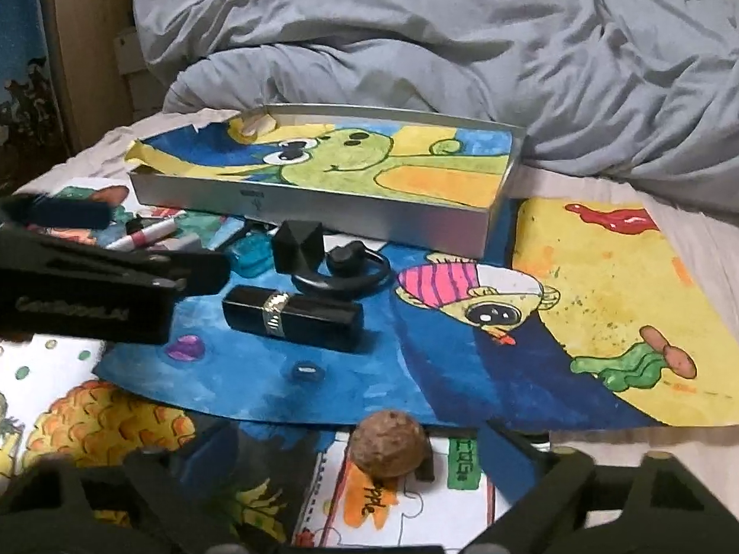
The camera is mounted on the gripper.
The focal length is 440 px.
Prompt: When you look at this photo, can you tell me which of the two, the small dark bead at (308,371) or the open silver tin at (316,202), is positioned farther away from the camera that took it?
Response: The open silver tin

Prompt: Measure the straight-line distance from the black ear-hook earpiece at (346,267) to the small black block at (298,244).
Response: 3.5 cm

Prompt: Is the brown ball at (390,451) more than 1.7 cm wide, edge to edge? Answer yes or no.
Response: Yes

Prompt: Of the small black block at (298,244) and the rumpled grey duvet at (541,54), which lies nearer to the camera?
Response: The small black block

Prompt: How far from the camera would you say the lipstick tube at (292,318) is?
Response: 22.7 cm

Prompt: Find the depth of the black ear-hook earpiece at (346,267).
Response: 27.7 cm

